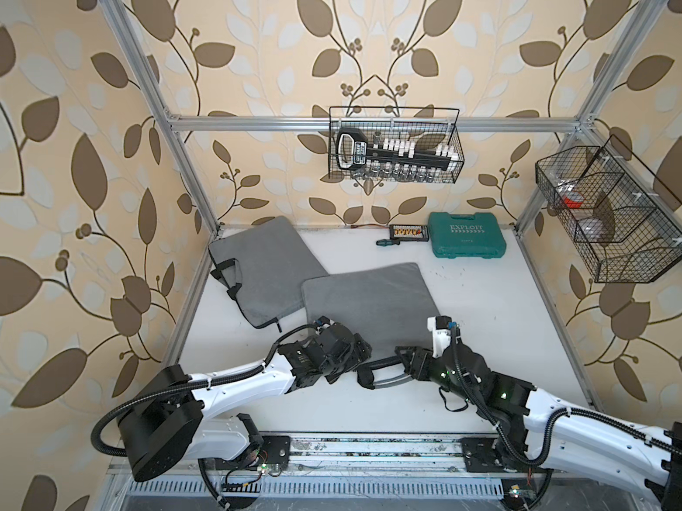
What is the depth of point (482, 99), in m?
0.899
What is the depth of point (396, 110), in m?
0.925
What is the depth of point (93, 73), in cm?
70.4
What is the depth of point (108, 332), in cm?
75.1
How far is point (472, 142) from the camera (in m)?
1.000
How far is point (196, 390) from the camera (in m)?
0.455
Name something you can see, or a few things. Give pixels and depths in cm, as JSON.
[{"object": "red item in basket", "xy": [573, 199], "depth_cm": 82.5}, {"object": "black screwdriver bit set", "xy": [416, 233], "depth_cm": 119.0}, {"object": "black socket holder rail", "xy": [354, 149], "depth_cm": 85.8}, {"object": "green plastic tool case", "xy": [452, 235], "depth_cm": 114.2}]
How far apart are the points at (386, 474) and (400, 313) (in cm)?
40.2
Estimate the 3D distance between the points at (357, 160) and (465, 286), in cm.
54.5
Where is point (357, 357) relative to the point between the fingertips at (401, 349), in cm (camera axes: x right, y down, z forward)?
-10.8, 0.7, -4.2
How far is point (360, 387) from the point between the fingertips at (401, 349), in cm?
16.8
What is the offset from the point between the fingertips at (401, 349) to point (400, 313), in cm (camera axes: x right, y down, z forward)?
2.7, -5.9, 16.9
